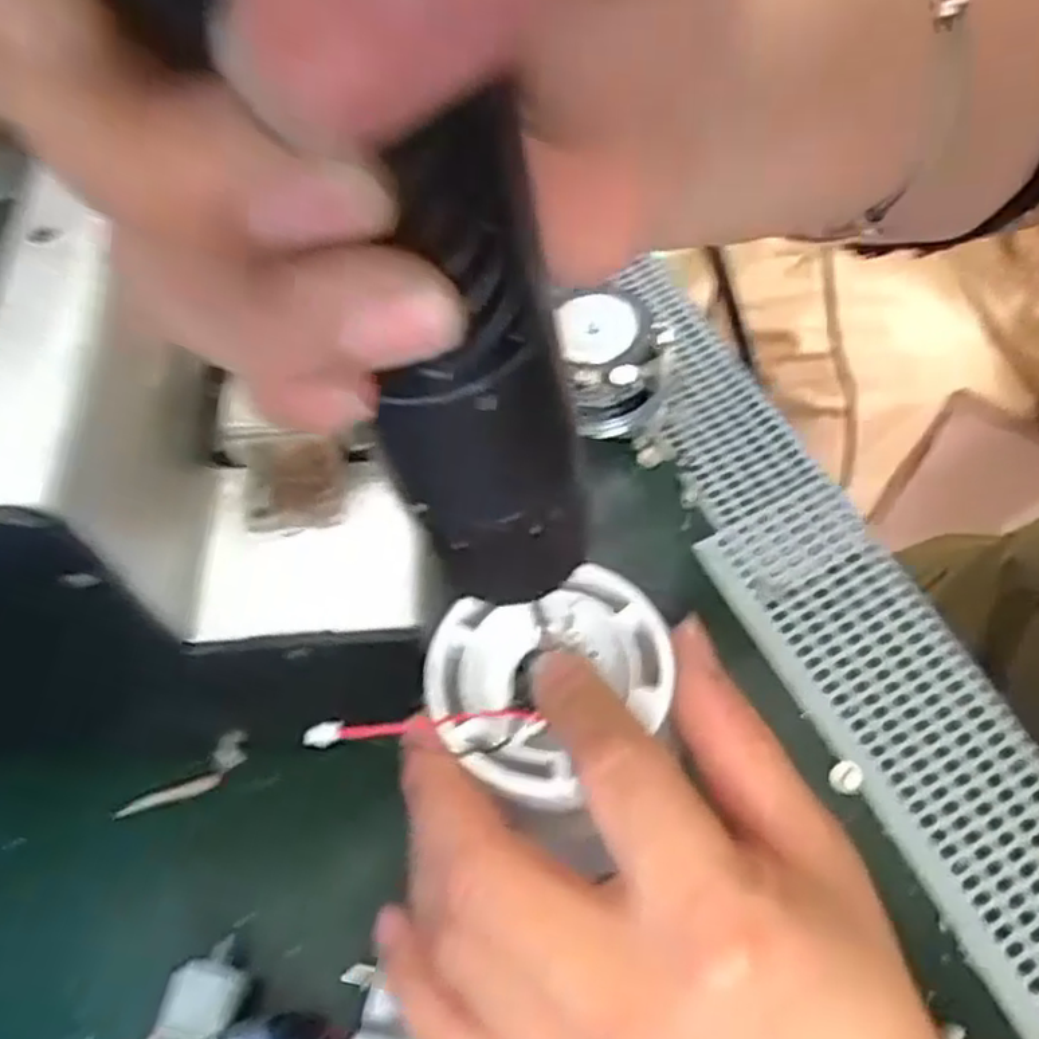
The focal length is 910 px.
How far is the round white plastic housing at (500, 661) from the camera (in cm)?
20.8
